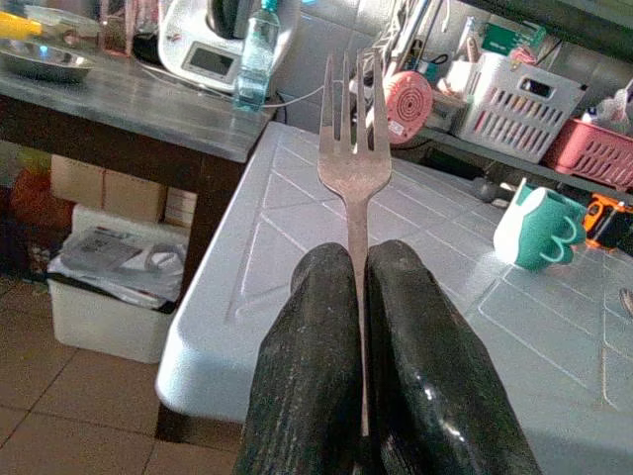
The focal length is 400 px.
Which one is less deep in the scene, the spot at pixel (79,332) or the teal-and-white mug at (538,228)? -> The teal-and-white mug at (538,228).
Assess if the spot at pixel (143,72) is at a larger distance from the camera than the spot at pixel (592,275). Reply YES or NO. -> YES.
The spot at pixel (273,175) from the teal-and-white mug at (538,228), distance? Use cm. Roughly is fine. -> Approximately 34 cm.
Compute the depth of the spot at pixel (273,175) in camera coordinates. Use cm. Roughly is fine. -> Approximately 54 cm.
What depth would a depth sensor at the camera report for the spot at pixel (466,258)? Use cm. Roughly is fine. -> Approximately 47 cm.
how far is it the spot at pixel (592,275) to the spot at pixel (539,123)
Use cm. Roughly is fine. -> Approximately 47 cm.
